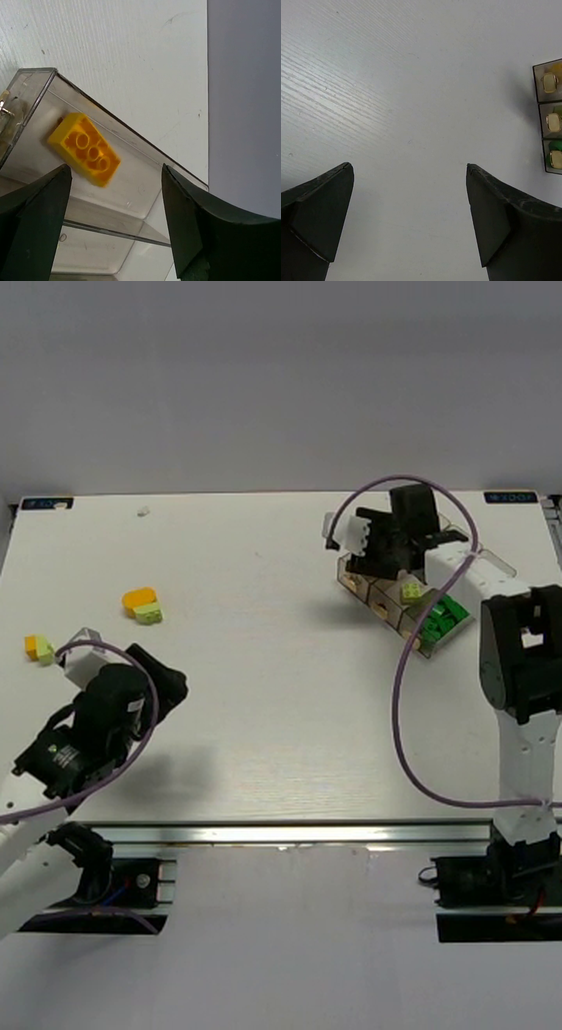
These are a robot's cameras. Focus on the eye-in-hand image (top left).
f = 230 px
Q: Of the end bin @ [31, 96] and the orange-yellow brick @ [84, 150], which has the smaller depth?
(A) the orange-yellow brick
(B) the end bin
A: B
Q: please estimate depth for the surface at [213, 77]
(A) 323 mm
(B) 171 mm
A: A
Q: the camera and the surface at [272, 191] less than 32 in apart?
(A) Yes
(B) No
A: A
